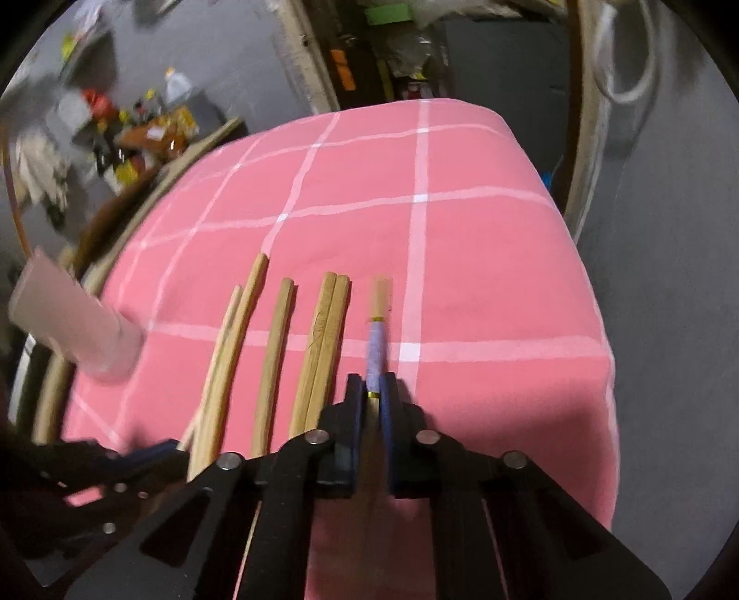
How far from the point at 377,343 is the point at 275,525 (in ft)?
0.31

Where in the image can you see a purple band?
(374, 344)

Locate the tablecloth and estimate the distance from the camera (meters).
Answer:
[484,277], 0.139 meters

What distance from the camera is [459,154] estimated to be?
7.61 inches

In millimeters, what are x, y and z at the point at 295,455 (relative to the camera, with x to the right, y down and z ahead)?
(-20, 41, 70)

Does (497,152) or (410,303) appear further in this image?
(497,152)

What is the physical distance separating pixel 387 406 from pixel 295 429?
49 millimetres

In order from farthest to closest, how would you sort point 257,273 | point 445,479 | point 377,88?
point 377,88 → point 257,273 → point 445,479

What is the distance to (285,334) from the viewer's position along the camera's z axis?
152mm

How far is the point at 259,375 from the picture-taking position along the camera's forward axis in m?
0.14

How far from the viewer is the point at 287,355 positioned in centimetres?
14.5

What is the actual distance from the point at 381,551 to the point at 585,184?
0.94 metres

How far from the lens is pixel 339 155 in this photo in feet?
0.77

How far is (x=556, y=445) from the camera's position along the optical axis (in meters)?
0.09

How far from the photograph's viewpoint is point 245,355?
152 mm

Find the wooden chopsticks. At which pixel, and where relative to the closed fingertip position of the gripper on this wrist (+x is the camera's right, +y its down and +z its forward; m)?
[318,351], offset (-0.025, -0.016, 0.009)

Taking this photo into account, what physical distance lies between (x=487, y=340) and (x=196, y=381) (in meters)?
0.17

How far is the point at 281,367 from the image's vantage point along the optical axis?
0.466 feet

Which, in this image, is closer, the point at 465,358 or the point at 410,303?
the point at 465,358

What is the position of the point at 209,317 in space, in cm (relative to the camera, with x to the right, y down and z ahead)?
(-10.9, 0.6, 17.7)
